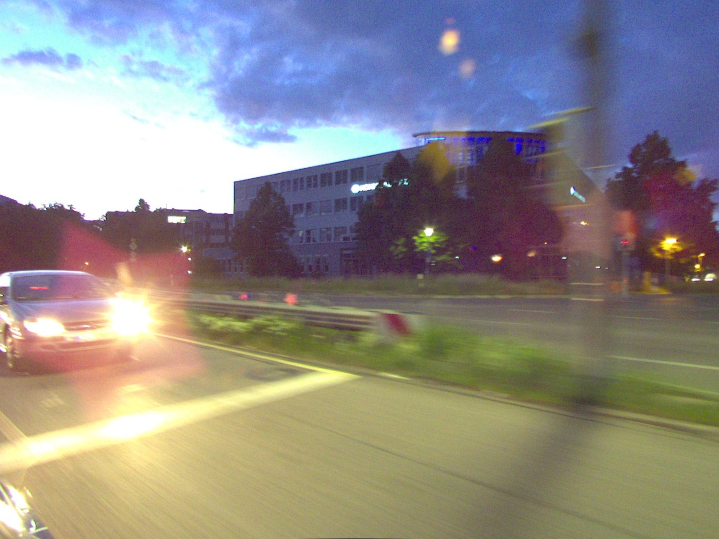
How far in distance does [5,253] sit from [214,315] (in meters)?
62.2

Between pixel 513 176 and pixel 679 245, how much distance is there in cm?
1493

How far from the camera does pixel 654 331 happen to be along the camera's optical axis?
10679 mm

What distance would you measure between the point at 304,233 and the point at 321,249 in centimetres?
976

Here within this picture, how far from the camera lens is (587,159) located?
17.4ft

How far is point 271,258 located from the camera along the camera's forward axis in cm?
4625

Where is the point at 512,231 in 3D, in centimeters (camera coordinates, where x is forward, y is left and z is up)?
(3261, -1111, 265)

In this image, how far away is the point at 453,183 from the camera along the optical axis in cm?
3437

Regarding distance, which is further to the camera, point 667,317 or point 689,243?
point 689,243

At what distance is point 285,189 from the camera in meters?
65.4

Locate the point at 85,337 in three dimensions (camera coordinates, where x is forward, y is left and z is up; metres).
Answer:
(6.70, 4.11, -0.99)

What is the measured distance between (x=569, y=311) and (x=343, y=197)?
4546 cm

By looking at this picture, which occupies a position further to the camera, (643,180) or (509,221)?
(643,180)

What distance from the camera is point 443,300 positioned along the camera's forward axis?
20.9 metres

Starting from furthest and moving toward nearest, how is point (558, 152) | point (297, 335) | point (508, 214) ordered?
1. point (508, 214)
2. point (297, 335)
3. point (558, 152)

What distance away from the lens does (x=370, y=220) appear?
133ft

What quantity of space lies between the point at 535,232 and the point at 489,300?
53.3 feet

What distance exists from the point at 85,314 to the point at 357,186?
51979mm

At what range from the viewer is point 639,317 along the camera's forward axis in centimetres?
1347

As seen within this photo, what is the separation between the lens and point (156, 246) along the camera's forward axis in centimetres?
5584

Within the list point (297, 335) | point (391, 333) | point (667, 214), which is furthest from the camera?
point (667, 214)

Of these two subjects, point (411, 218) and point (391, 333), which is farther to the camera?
point (411, 218)

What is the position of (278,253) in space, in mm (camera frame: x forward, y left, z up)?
(58232, 10506, 2053)
